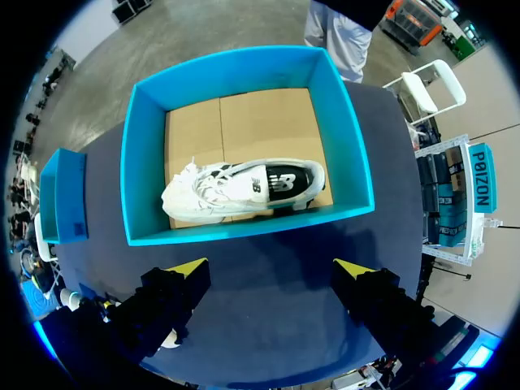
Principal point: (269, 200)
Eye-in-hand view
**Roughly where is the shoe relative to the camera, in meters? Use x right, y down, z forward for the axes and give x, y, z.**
(-0.089, -0.010, 0.246)

